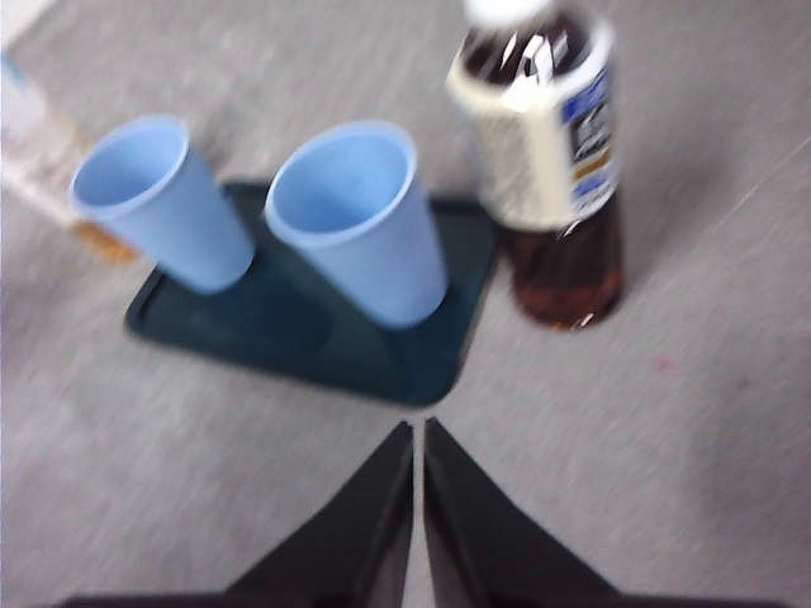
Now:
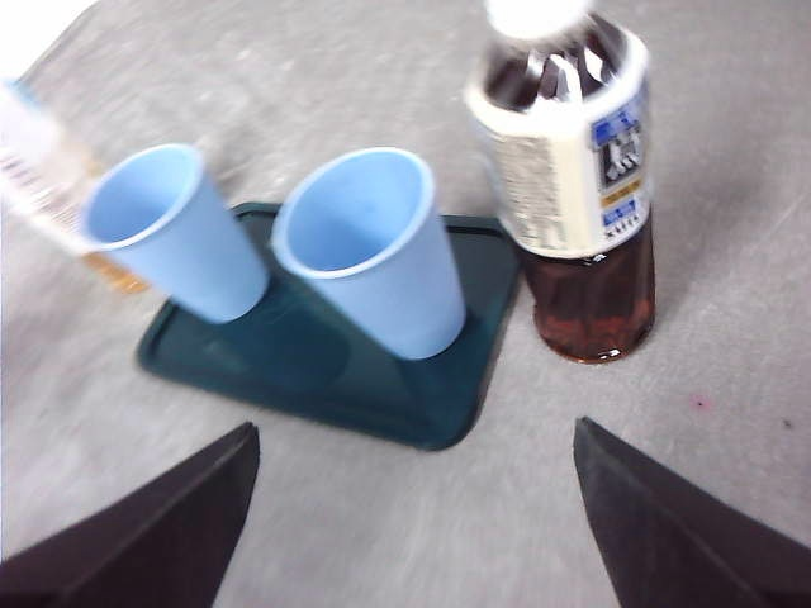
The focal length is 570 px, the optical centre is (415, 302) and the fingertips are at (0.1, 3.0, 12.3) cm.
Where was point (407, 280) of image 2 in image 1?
[392, 248]
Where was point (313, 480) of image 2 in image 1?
[302, 435]
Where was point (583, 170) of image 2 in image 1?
[555, 145]
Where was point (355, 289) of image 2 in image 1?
[343, 256]
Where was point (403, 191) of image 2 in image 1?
[388, 164]
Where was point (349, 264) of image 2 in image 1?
[337, 231]
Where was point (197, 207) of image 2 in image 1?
[185, 178]
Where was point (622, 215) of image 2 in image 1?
[591, 190]
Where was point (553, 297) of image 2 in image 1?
[528, 266]
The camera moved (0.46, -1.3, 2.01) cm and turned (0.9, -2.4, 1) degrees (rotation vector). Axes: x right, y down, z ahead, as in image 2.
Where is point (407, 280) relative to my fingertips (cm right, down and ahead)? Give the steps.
Same point in image 1: (392, 248)
Lens distortion: small
Corrected for the turn = (392, 248) rotated by (-0.9, 2.4, -1) degrees = (415, 257)
Disparity in y = 257 - 280 = -23 px
Pixels from centre = 257 - 302 = -45 px
Depth = (focal length · move down - pixels from centre · move ahead) / disparity = (570 · (-1.3) - (-45) · 2.01) / (-23) = (-741 - (-90.45)) / (-23) = -650.55 / (-23) = 28.3 cm
Right of the camera = (x - centre x) · depth / focal length = (407 - 415) · 28.3 / 570 = -0.4 cm
Down from the camera = (y - centre y) · depth / focal length = (280 - 302) · 28.3 / 570 = -1.1 cm
From the fingertips = (right, down, depth) - fingertips = (-0.4, -1.1, 28.3) - (0.1, 3.0, 12.3) = (-0.5, -4.1, 16.0) cm
Between the fingers? no
